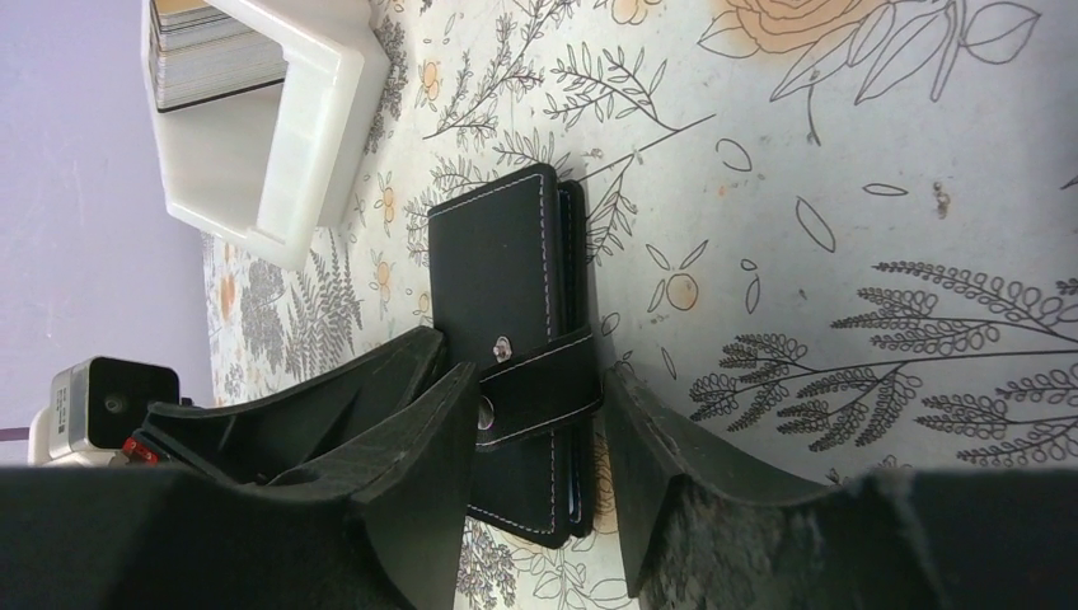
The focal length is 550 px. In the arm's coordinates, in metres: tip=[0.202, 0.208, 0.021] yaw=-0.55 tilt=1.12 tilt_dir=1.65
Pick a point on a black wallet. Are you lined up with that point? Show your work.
Black wallet: pixel (506, 229)
Going straight down, the gripper lands at: (549, 377)
Error right in the picture: about -0.020 m
Error up in the picture: about 0.043 m
Picture right, in the arm's axes = (cos(yaw), sin(yaw)) = (cos(-0.55), sin(-0.55)) = (0.853, -0.523)
Picture up, in the arm's axes = (-sin(yaw), cos(yaw)) = (0.523, 0.853)
Move = error right * picture right + error up * picture up = -0.020 * (0.853, -0.523) + 0.043 * (0.523, 0.853) = (0.005, 0.047) m
Target = tip + move = (0.202, 0.208) + (0.005, 0.047) = (0.207, 0.255) m
Length of the move = sqrt(0.005^2 + 0.047^2) = 0.047 m
Lined up (within 0.02 m)? 0.047 >= 0.02, so no
